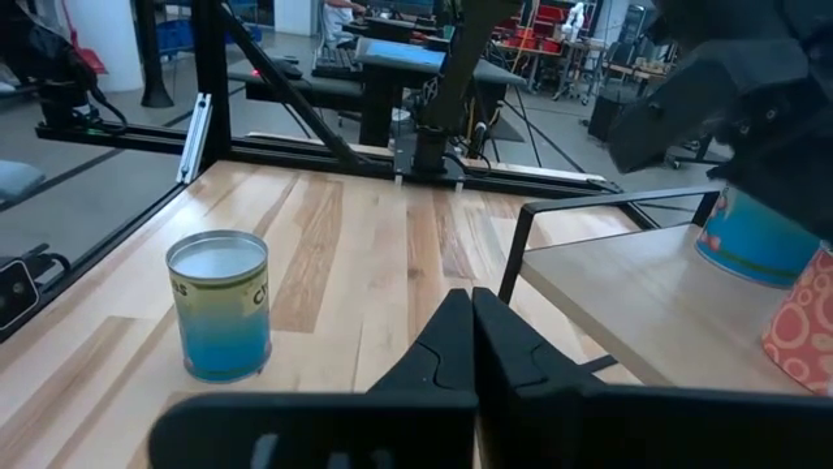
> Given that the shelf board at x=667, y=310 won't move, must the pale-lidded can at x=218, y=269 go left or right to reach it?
right
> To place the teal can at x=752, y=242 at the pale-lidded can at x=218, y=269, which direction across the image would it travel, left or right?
left
